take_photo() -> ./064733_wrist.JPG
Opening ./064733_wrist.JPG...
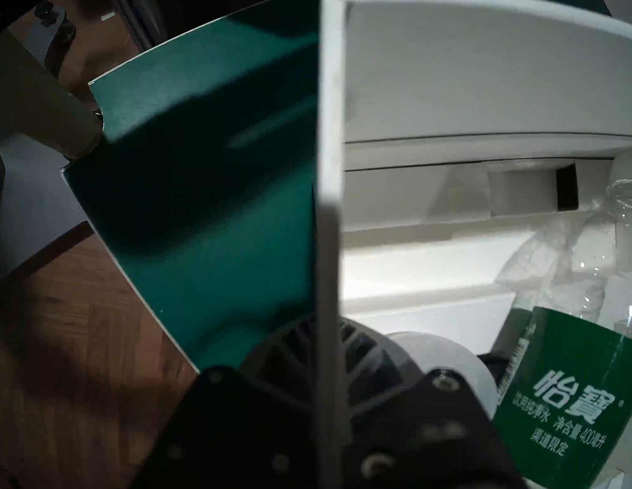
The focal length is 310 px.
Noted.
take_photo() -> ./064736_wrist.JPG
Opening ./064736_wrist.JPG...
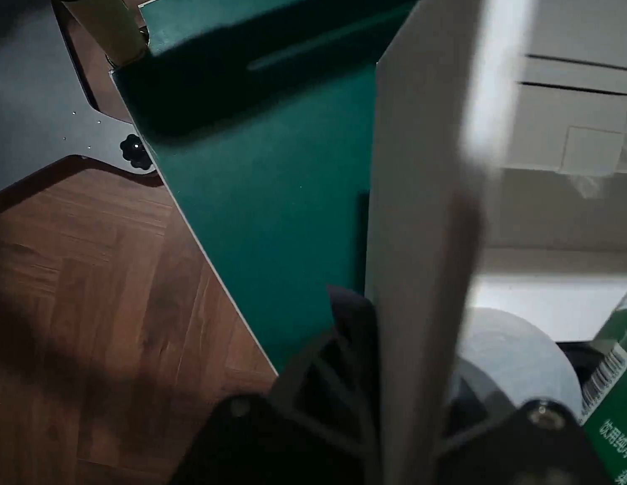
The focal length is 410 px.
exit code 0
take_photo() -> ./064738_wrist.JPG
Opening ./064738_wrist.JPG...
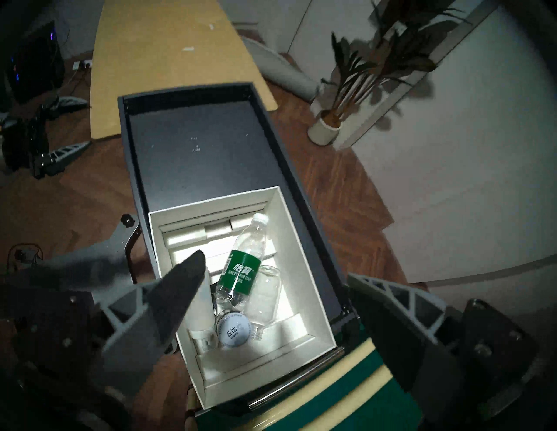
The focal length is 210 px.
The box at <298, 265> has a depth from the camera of 0.375 m.
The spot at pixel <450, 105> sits 1.135 m from the camera.
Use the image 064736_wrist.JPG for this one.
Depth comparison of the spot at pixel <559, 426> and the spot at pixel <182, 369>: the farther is the spot at pixel <182, 369>.
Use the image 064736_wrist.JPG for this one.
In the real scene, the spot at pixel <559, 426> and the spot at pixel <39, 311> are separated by 1.180 m, point to point.
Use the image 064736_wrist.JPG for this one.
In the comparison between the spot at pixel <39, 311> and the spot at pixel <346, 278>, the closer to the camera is the spot at pixel <346, 278>.
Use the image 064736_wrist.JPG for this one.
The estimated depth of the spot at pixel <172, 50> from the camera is 0.269 m.
